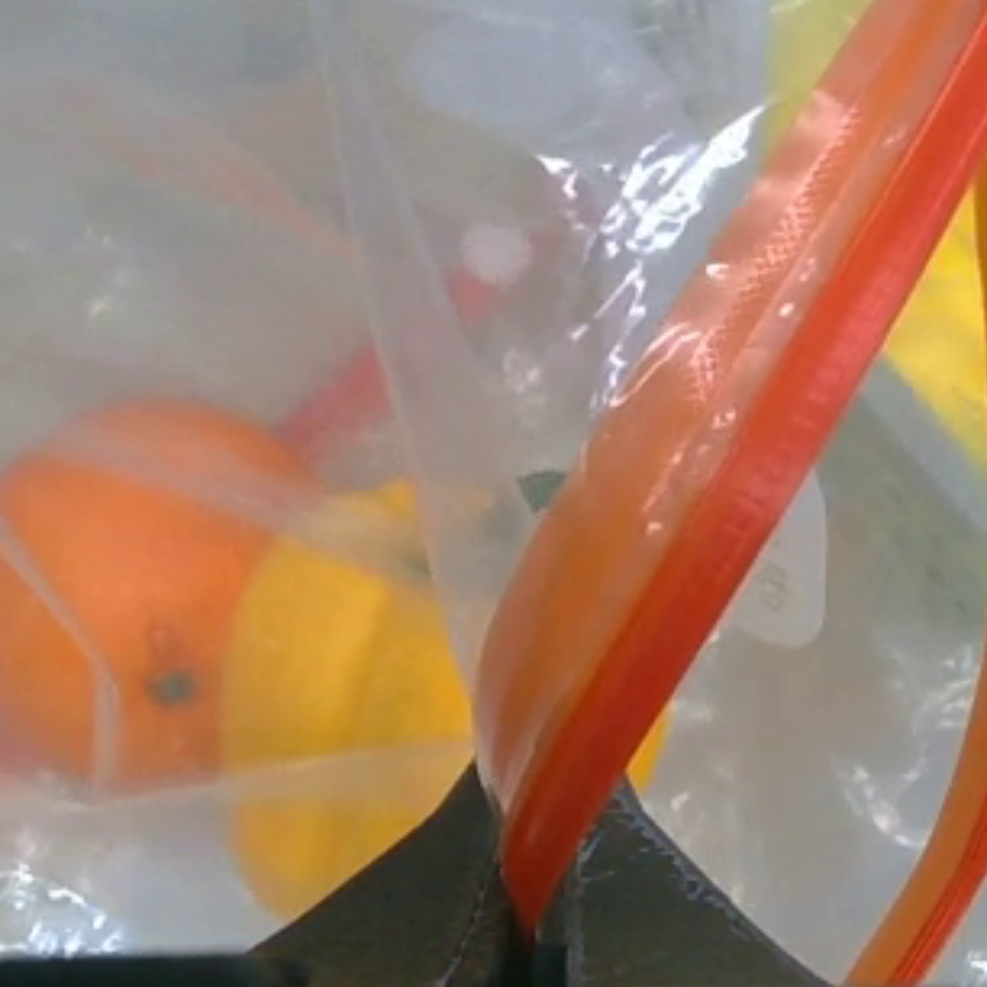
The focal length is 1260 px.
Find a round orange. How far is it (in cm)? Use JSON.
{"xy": [111, 549], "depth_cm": 28.6}
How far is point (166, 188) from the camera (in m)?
0.30
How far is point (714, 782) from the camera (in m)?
0.34
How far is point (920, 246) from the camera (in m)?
0.09
